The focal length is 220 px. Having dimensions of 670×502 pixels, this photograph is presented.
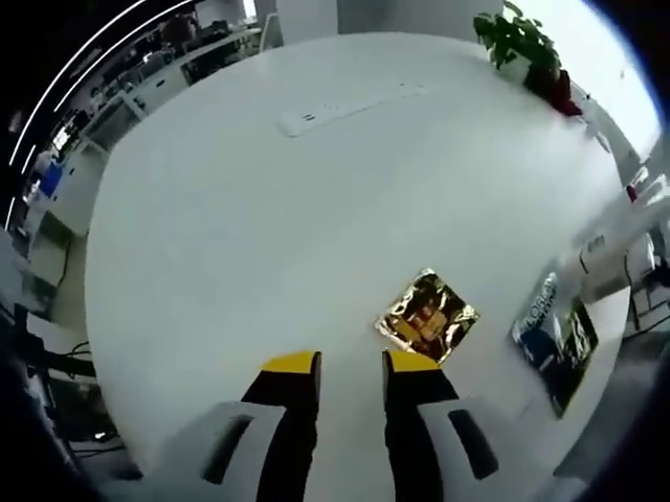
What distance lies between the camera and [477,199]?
207 mm

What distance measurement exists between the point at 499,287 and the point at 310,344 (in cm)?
17.7

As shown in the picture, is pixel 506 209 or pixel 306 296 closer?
pixel 306 296

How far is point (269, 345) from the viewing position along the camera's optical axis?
0.162 m

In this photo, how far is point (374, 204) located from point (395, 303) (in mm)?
96

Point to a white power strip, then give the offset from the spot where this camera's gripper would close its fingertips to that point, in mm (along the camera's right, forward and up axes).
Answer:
(345, 108), offset (12, 160, 265)

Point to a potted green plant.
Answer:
[518,42]

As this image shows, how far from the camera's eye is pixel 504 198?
0.207 meters

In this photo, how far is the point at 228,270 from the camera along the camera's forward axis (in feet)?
0.623

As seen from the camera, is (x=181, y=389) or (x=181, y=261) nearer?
(x=181, y=389)

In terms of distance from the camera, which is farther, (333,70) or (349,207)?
(333,70)

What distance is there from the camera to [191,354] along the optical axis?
15.8cm

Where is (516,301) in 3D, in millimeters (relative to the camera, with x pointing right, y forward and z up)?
(168, 157, -49)

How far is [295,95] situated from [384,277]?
34.5 centimetres

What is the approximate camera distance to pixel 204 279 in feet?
0.614

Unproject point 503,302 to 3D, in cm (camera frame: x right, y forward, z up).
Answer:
(15.0, 16.0, -4.8)

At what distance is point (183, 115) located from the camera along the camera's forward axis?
1.155 ft

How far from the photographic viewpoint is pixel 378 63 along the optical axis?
0.384 metres

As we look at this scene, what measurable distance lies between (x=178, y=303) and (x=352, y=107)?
0.345 metres
